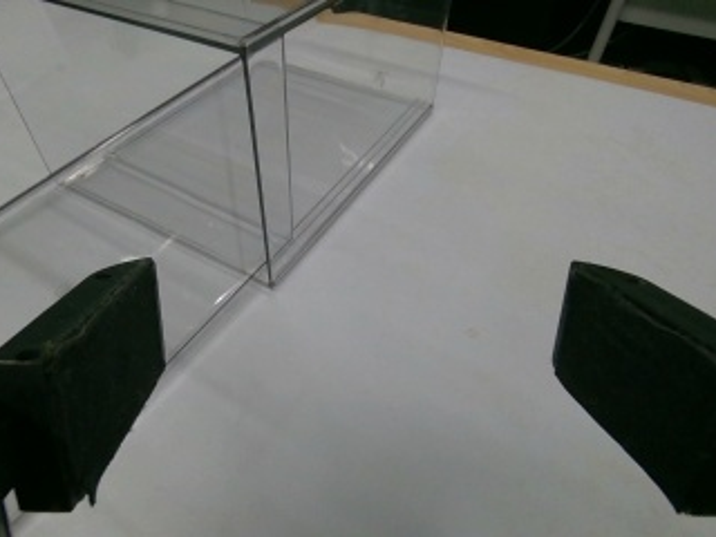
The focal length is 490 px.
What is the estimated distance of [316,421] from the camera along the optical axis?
0.594 feet

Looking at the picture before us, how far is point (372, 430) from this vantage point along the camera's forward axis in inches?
7.11

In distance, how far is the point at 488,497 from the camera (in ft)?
0.550

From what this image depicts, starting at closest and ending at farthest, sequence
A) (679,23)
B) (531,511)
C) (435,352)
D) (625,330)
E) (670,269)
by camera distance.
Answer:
1. (625,330)
2. (531,511)
3. (435,352)
4. (670,269)
5. (679,23)

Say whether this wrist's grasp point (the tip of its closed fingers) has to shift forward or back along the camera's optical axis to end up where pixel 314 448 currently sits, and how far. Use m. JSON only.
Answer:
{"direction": "forward", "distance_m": 0.062}

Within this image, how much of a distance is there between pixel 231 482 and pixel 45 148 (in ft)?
0.667

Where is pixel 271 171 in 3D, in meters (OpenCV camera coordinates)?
(-0.032, -0.036, 0.180)

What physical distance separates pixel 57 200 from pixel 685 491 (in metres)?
0.291

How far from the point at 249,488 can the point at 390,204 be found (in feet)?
0.528

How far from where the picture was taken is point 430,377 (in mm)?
197

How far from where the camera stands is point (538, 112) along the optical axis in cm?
33.9

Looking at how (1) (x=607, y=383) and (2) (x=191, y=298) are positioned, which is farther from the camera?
(2) (x=191, y=298)

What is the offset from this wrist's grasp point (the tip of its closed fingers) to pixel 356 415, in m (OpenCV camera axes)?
(0.000, 0.049, 0.071)

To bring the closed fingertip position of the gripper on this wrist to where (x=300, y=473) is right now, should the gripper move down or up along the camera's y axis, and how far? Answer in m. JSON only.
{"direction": "down", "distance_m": 0.065}

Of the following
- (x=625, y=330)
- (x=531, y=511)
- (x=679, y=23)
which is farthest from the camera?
(x=679, y=23)

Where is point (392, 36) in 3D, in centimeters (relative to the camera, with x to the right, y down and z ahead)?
(1.6, -11.0, 23.1)

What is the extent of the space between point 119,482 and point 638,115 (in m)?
0.371

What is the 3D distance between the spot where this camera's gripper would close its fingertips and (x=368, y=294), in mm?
112

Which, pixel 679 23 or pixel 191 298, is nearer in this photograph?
pixel 191 298

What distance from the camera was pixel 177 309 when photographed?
0.212m

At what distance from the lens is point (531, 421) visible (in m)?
0.187

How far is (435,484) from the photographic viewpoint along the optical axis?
0.555 ft

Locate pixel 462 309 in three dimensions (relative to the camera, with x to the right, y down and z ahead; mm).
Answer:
(46, 18, 221)

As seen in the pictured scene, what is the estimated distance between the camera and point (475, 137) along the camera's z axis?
0.315 meters

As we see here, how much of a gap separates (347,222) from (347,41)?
0.299 ft

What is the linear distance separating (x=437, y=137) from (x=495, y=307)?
5.33 inches

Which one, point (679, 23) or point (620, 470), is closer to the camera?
point (620, 470)
